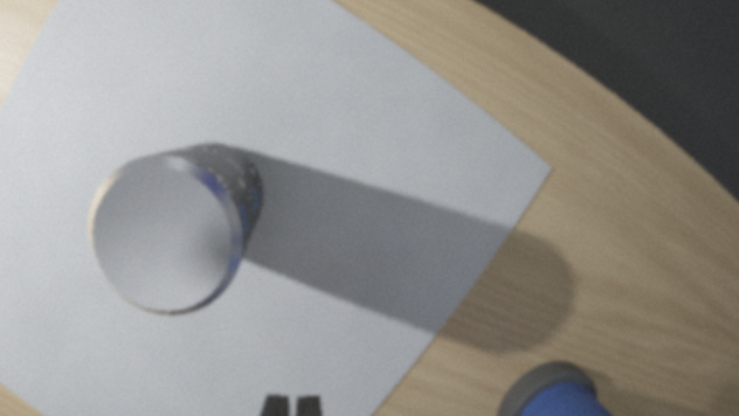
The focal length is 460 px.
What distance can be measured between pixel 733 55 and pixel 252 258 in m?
1.88

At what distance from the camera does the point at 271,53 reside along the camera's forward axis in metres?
0.27

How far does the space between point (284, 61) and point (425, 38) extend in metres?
0.09

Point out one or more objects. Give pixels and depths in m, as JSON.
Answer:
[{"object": "can", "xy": [175, 225], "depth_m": 0.164}]

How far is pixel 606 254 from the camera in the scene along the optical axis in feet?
1.11

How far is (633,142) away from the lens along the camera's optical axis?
1.065 ft

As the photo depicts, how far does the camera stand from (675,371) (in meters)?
0.38

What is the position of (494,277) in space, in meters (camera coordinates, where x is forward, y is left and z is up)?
(0.325, -0.091, -0.050)

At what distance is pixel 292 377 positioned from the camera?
0.31 m

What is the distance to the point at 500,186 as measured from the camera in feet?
1.02

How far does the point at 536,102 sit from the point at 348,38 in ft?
0.45

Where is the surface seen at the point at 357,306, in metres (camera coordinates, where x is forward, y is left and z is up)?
(0.311, 0.008, -0.068)

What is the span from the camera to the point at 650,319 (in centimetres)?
36.0

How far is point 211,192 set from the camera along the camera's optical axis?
16.4cm
